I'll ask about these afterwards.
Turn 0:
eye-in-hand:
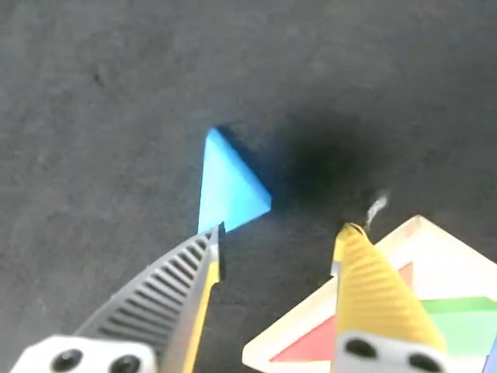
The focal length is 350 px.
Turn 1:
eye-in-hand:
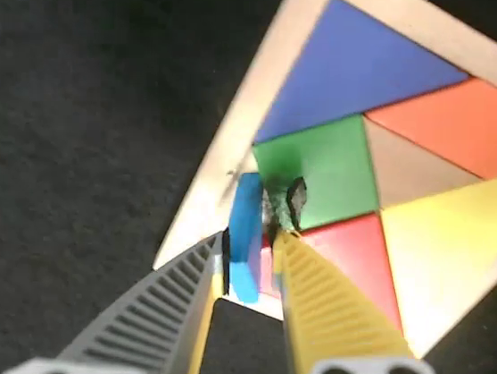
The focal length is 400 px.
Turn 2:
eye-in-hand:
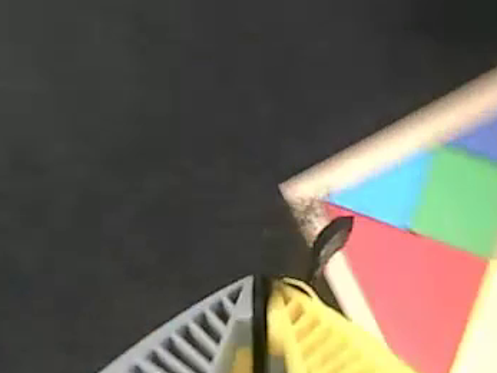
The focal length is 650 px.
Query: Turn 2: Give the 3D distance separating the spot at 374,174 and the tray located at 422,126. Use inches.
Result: The distance separating the spot at 374,174 and the tray located at 422,126 is roughly 1.0 in.
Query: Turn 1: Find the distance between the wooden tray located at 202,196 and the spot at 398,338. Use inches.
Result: The straight-line distance between the wooden tray located at 202,196 and the spot at 398,338 is 2.9 in.
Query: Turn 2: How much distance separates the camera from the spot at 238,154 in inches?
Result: In camera coordinates, the spot at 238,154 has a depth of 11.0 in.
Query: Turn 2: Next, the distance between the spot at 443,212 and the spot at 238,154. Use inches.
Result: In the real scene, the spot at 443,212 and the spot at 238,154 are separated by 3.5 in, point to point.
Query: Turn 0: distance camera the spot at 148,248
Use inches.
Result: The distance between the lens and the spot at 148,248 is 6.2 in.
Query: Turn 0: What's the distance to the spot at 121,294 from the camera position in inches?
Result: The distance between the camera and the spot at 121,294 comes out to 3.5 in.
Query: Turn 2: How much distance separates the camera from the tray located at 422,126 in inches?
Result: The tray located at 422,126 sits 10.0 in from the camera.
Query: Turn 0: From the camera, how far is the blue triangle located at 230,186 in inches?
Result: The z-distance from the camera to the blue triangle located at 230,186 is 5.0 in.
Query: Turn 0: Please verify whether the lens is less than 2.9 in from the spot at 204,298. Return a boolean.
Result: false
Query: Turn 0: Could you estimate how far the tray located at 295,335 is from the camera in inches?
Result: The tray located at 295,335 lies at roughly 6.8 in from the camera.
